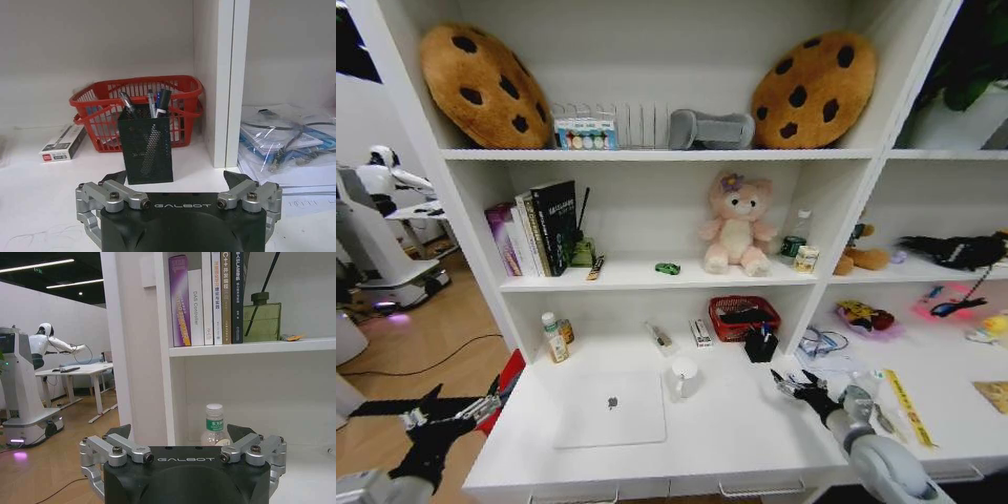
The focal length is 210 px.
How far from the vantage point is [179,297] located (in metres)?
0.48

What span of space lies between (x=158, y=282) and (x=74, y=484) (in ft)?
5.83

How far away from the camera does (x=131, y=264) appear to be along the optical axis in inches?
26.25

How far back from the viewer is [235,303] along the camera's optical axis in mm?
450

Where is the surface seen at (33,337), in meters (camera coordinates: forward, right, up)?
(2.515, -1.669, 0.536)

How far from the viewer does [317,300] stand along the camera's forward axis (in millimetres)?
576

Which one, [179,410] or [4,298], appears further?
[4,298]

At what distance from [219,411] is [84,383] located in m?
4.18

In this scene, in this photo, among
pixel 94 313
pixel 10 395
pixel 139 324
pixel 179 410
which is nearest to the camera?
pixel 179 410

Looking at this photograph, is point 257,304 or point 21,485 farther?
point 21,485

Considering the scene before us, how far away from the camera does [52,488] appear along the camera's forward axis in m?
1.63

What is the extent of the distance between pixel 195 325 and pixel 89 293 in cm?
644.6

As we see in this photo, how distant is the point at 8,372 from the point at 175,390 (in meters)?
2.38

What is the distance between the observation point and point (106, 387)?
477.4 centimetres

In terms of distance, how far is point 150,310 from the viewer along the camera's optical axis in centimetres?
68.4

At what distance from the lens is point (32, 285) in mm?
5701

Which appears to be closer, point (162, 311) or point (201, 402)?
point (162, 311)

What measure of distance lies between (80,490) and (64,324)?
3754 mm

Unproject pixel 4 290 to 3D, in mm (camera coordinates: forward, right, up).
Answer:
(3271, -2627, 1450)

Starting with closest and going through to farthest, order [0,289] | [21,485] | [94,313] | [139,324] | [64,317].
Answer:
[139,324] → [21,485] → [0,289] → [64,317] → [94,313]

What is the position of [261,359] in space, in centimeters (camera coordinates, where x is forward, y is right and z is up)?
(63.9, 28.6, 6.9)

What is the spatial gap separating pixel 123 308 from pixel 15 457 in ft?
7.50

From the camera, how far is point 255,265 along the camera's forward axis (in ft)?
1.93
